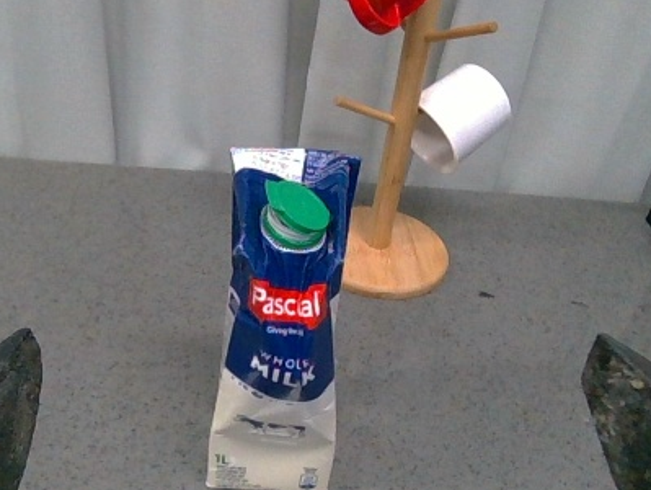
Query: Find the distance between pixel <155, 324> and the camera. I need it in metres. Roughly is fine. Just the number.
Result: 0.50
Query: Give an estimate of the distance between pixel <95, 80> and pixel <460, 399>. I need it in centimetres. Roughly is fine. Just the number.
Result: 47
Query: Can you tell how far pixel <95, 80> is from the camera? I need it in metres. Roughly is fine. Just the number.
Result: 0.65
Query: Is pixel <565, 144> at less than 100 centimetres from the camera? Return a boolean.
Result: true
